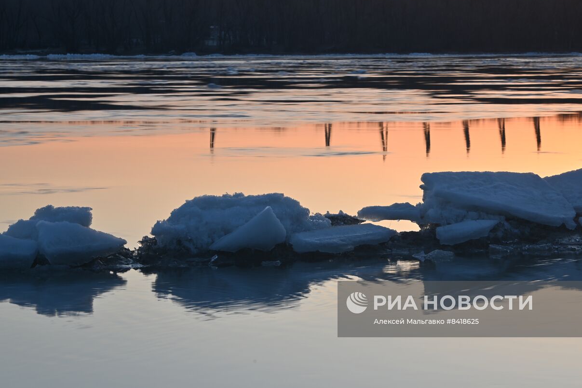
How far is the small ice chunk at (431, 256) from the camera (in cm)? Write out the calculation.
Opposite edges: (412, 255), (454, 255)
Actual span ≈ 28.5 cm
Span in pixels = 454 - 412 = 42 px
Focal length ≈ 1800 px
Depth = focal length * actual span / span in pixels = 1800 * 28.5 / 42 = 1221.4 cm
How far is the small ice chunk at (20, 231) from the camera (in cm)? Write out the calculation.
Opposite edges: (4, 232), (37, 236)
Actual span ≈ 22.3 cm
Span in pixels = sqrt((37 - 4)^2 + (236 - 232)^2) = 33 px
Depth = focal length * actual span / span in pixels = 1800 * 22.3 / 33 = 1216.4 cm
